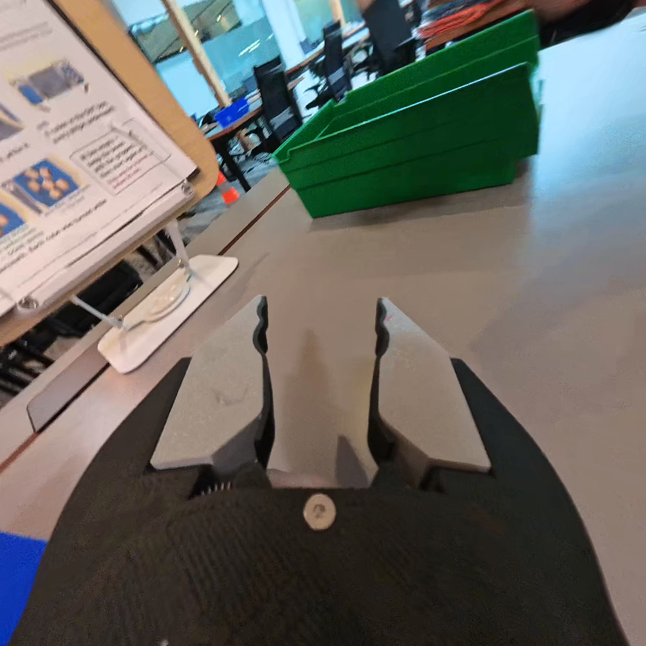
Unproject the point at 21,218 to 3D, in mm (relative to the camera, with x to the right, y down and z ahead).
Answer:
(-276, -96, 248)

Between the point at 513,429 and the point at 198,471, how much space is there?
77 mm

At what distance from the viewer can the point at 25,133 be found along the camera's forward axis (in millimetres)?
250

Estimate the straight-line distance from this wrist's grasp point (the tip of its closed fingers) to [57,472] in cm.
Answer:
33.8

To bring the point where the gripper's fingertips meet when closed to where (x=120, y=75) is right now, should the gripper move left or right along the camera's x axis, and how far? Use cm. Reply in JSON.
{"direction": "left", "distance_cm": 21.7}

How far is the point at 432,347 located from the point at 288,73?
12.585 ft

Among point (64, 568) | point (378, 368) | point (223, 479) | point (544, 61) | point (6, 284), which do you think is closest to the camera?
point (64, 568)

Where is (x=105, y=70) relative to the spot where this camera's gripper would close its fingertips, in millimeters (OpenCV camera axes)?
(-227, -249, 130)

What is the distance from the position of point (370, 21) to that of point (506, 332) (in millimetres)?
2374

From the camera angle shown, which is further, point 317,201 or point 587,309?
point 317,201

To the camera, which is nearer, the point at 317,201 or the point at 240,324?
the point at 240,324

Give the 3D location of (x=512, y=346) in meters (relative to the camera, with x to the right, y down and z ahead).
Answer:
(0.124, 0.015, 0.177)

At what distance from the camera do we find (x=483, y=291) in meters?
0.21

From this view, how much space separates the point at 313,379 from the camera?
22.4 cm

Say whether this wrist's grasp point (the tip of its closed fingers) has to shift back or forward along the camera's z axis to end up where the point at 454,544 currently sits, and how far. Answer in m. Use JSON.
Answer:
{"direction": "back", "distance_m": 0.107}

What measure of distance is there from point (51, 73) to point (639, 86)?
620 millimetres

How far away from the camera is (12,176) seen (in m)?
0.24

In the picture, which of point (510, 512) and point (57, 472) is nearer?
point (510, 512)

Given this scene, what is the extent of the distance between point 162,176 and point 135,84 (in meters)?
0.10

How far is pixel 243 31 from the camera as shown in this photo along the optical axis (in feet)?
16.16

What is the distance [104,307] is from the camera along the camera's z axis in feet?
5.31

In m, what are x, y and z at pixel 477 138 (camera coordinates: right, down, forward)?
(0.149, -0.179, 0.262)

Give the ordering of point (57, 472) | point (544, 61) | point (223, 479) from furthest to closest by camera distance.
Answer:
1. point (544, 61)
2. point (57, 472)
3. point (223, 479)

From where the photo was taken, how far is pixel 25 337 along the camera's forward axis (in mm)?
2197

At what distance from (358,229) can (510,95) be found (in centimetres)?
18.1

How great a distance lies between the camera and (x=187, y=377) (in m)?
0.08

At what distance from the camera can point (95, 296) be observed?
5.167 ft
